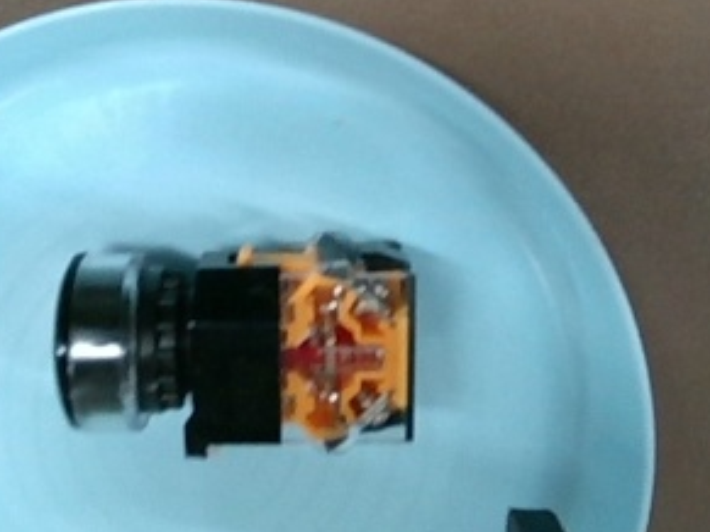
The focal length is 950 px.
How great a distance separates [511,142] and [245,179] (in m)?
0.053

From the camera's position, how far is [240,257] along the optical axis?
0.181 metres

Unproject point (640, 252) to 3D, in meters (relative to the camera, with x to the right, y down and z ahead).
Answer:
(0.058, -0.003, 0.200)

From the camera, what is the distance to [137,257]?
18.3 centimetres

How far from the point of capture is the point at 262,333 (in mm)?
173

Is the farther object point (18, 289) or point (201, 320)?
point (18, 289)

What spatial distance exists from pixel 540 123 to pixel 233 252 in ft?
0.221

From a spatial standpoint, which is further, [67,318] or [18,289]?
[18,289]

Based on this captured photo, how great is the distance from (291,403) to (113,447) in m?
0.052

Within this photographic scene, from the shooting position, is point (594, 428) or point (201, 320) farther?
point (594, 428)

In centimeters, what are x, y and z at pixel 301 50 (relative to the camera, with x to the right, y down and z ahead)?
(-1.0, -4.1, 17.7)

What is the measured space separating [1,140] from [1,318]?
39mm

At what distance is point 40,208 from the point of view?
0.192 meters

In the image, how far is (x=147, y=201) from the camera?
192 mm

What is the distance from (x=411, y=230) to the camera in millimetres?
193

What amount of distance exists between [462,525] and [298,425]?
0.172ft

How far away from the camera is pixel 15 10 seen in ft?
0.613

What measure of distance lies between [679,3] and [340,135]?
0.071 m

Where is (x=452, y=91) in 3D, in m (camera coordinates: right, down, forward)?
(0.017, -0.032, 0.172)

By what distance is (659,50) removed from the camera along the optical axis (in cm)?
19.0

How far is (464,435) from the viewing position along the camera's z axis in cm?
20.3
